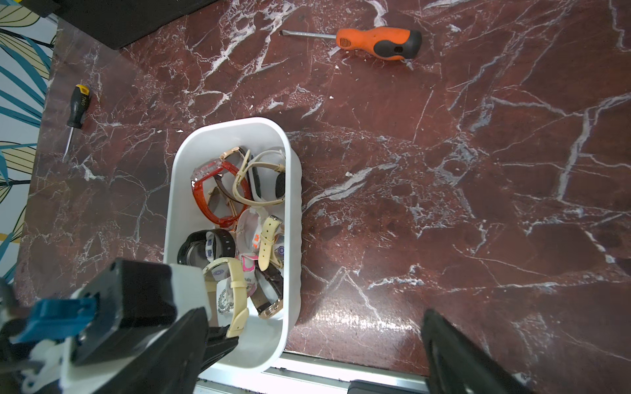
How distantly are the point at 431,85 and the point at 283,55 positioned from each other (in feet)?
0.68

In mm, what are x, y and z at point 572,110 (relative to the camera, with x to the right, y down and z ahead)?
(248, -72, 208)

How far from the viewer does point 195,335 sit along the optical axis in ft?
0.29

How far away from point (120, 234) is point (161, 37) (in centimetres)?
35.7

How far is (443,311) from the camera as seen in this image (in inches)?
8.68

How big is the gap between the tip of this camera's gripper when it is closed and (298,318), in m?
0.19

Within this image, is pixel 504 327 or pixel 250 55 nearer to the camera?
pixel 504 327

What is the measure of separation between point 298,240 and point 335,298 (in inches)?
2.97

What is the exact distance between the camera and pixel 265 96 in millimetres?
329

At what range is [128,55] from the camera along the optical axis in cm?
45.9

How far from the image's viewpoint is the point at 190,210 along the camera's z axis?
28.4 centimetres

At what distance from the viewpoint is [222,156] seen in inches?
11.35

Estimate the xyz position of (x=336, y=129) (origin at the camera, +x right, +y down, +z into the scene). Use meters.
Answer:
(0.034, -0.076, 0.283)

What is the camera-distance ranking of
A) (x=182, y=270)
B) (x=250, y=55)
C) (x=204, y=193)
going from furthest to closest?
1. (x=250, y=55)
2. (x=204, y=193)
3. (x=182, y=270)

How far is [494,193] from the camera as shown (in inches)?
8.64

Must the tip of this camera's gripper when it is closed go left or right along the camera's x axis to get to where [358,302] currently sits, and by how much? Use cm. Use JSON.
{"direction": "right", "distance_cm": 5.4}

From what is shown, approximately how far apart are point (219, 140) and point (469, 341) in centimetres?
29.0

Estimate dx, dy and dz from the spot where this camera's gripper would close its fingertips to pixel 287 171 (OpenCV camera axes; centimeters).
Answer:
(-2.3, -7.2, 12.8)

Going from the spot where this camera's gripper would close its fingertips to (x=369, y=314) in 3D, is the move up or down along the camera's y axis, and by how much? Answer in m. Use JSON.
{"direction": "down", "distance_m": 0.072}

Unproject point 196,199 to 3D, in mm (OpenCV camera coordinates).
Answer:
(-141, 7, 276)

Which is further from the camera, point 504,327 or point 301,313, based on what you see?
point 301,313

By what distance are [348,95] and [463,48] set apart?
0.435ft

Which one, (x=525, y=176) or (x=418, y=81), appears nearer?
(x=525, y=176)

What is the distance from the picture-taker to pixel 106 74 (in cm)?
47.8

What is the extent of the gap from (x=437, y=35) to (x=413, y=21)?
36 millimetres

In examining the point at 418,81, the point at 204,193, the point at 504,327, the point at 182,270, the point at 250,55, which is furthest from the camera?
the point at 250,55

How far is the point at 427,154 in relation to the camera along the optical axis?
0.802 feet
